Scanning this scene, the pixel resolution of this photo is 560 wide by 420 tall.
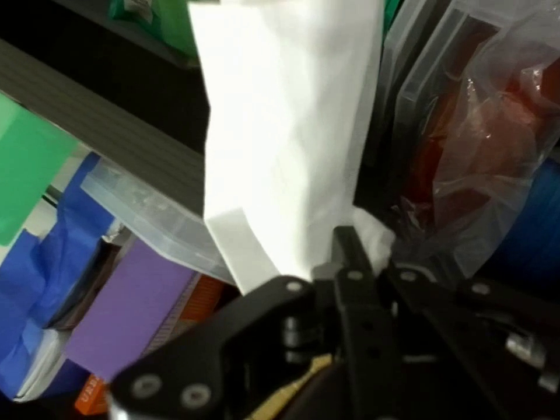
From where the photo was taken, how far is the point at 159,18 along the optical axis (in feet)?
1.16

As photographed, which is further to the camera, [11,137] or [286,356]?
[11,137]

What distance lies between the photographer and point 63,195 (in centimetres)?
31.0

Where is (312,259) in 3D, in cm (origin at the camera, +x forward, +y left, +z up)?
(16.7, -1.3, -1.9)

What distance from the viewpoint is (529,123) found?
0.27 meters

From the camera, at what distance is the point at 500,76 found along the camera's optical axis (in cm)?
26.4

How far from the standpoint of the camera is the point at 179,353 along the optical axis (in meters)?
0.09

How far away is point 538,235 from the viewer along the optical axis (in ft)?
1.07

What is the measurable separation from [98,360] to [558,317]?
20.9cm

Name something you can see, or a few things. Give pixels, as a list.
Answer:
- thin white sheet (286, 128)

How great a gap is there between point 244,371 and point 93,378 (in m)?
0.28

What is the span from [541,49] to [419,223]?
137 mm

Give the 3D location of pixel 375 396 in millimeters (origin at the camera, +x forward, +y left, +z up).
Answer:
(73, -16, -32)

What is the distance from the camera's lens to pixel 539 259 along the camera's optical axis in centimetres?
33.3

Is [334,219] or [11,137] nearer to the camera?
[334,219]

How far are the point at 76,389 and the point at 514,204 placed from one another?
34.6cm

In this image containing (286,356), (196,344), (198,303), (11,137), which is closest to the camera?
(196,344)

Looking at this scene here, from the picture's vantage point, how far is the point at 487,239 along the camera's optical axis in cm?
25.5
